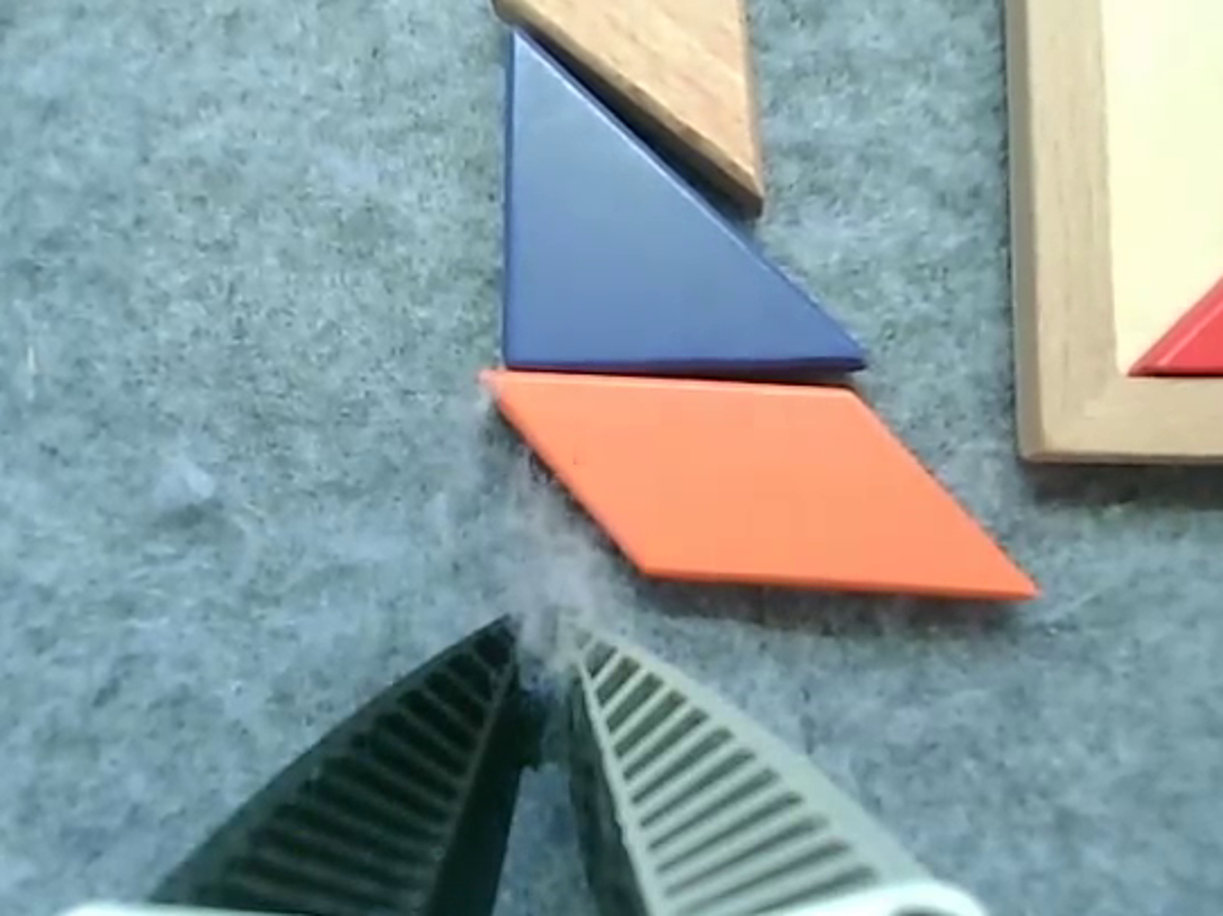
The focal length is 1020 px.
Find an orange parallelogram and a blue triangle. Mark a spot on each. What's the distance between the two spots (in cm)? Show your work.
Orange parallelogram: at (716, 481), depth ≈ 12.6 cm
Blue triangle: at (632, 278), depth ≈ 13.0 cm
Gap in the image plane ≈ 2.8 cm
Depth gap = 13.0 - 12.6 = 0.4 cm
Straight-line distance = √(gap in the image plane² + depth gap²) = √(2.8² + 0.4²) = 2.8 cm
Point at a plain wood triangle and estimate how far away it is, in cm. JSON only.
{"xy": [657, 37], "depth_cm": 13.3}
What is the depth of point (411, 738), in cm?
10.4
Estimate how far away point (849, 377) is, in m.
0.136
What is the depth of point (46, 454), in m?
0.140
